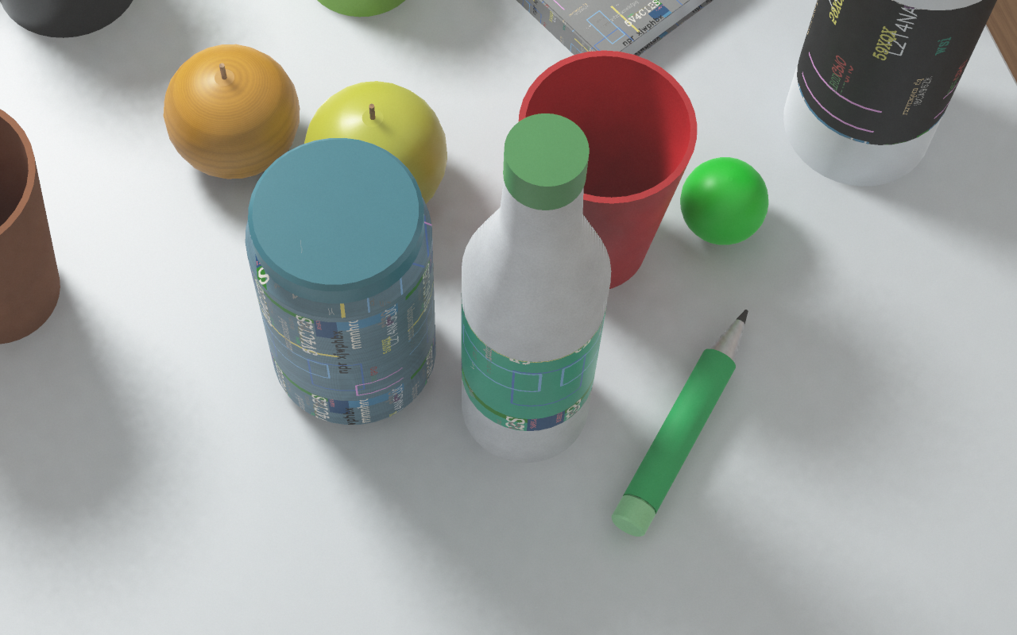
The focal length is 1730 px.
What's the distance to the ball at x=724, y=201 from the camera position in inches? Leave out the unit. 32.4
What's the distance to the cup at x=623, y=142 from the camera position in inches? Leave out the unit. 32.4
What's the distance to the marker at x=678, y=432 from the camera position in inches? Leave out the unit. 31.3
What's the distance to the bottle at x=534, y=299 from the camera position in inches? Leave out the unit. 26.2
